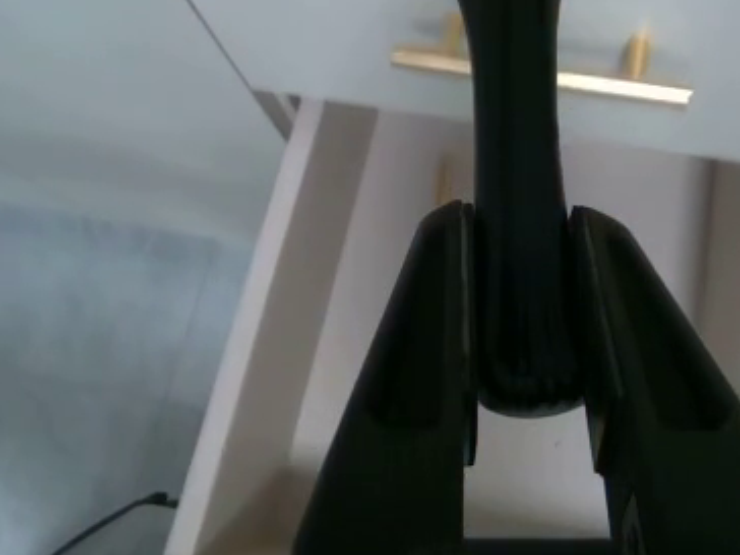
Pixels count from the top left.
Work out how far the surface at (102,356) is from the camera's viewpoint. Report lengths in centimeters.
The depth is 111.6 cm.

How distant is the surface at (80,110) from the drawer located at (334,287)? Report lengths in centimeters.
Best guess: 26.7 cm.

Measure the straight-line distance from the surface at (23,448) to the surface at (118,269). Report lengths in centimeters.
My estimate is 29.9 cm.

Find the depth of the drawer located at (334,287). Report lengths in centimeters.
Looks like 61.1 cm.

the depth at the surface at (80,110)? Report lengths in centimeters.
I'd say 61.4 cm.

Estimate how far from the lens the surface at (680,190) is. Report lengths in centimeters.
The surface at (680,190) sits about 58.7 cm away.

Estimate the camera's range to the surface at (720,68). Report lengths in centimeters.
33.6 cm.

